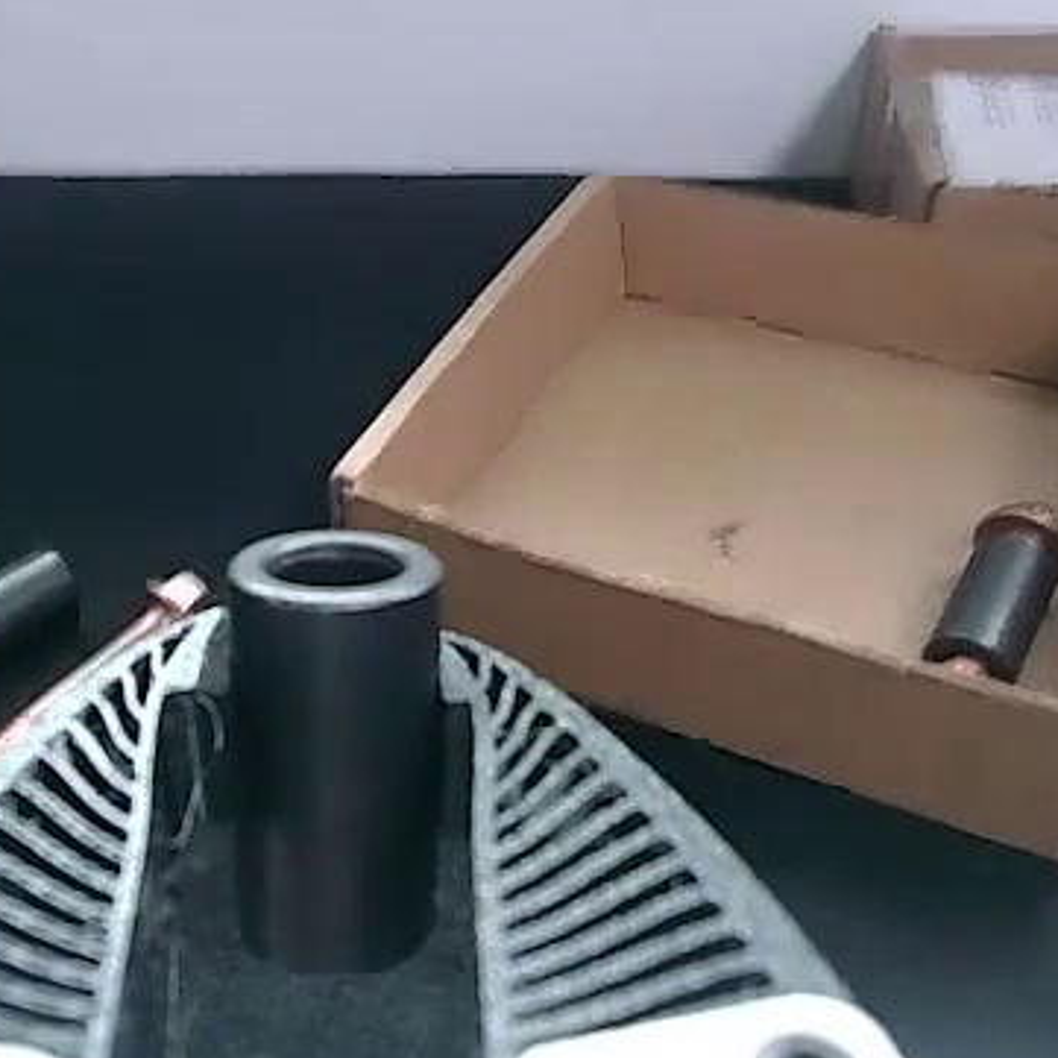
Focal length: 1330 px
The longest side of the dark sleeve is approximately 4.0cm.
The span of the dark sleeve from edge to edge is 1.9cm.
